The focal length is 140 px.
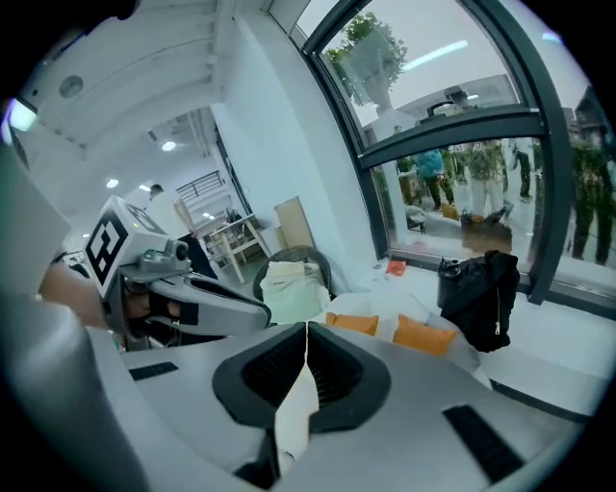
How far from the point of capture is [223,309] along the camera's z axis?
101 millimetres

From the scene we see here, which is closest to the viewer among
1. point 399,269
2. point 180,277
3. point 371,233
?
point 180,277

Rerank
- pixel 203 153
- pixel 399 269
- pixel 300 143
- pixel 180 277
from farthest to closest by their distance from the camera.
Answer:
pixel 203 153 → pixel 399 269 → pixel 300 143 → pixel 180 277

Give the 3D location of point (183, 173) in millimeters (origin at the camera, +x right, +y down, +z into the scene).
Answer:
(-5317, -3275, 4611)

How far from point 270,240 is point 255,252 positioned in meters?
1.06

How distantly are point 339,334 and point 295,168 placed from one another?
0.92 meters

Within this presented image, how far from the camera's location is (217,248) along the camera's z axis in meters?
2.90

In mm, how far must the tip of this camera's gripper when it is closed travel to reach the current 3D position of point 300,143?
815

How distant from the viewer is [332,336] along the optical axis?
0.08 meters

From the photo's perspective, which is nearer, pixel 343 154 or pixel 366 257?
pixel 343 154

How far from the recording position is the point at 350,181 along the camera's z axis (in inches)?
29.94

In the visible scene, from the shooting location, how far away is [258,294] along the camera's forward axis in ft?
3.08

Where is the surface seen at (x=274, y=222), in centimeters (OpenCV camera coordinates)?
(-42.9, -35.5, 181.1)

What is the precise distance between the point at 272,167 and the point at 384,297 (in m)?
1.19

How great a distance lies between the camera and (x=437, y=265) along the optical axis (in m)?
0.64

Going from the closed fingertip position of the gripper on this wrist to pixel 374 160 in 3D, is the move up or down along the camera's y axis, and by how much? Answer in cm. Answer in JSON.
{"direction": "up", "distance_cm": 53.8}

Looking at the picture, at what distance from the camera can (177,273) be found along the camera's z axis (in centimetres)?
12.3

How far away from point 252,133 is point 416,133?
4.172 ft

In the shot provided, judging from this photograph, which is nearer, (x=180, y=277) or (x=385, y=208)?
(x=180, y=277)

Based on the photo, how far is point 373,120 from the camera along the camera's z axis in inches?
22.51

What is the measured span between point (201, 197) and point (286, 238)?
6046 millimetres

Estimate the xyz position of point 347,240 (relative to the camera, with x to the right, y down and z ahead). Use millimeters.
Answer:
(226, -54, 812)

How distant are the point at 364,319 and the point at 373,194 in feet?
2.42

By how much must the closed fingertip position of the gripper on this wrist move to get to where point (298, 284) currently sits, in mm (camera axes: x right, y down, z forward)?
(-47, 146, 707)

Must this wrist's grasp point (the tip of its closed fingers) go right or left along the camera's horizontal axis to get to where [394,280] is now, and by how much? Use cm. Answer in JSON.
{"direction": "right", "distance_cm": 50.0}

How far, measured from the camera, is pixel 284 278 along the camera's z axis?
87.4cm

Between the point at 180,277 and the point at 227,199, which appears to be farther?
the point at 227,199
